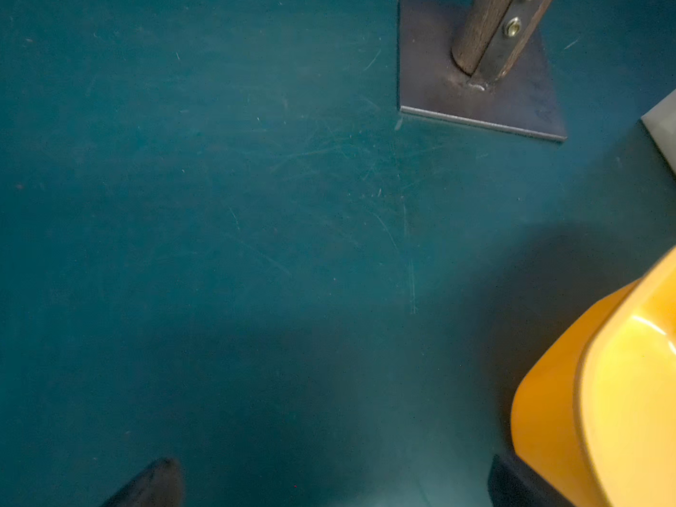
I want to know how far the spot at column 663, row 408 is from the camera. In centimetres, please. 17.8 centimeters
Camera-to-spot at column 555, row 126 range? In centimetres, please. 26.5 centimeters
Depth of the spot at column 608, row 62 minus depth of the spot at column 326, row 404? In centimetres, please. 15.3 centimeters
Are the camera and the spot at column 30, row 303 more than 8 centimeters apart? yes
Taking depth into account, what's the distance between the spot at column 555, row 126 and the spot at column 30, row 303? In centimetres, please. 36.8 centimeters
Who's closer to the camera, the spot at column 69, row 479 or the spot at column 253, row 36? the spot at column 69, row 479
